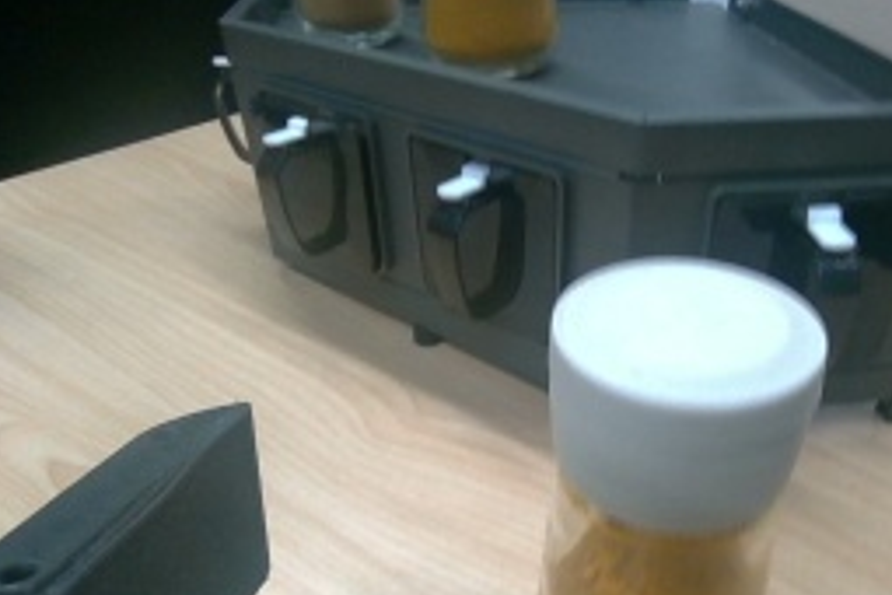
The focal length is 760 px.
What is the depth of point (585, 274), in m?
0.343
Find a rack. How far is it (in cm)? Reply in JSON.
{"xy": [711, 120], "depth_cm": 29.0}
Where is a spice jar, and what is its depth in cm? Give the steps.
Pixel: (676, 523)
Opposite edges: (554, 511), (774, 523)
Apparent size = √((774 − 554)² + (523 − 511)²) = 220 px
Physical size ≈ 5.7 cm
Distance from the camera = focal length × physical size ÷ apparent size = 760 × 5.7 ÷ 220 = 19.7 cm
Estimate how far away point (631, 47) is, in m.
0.447
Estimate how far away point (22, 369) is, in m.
0.421
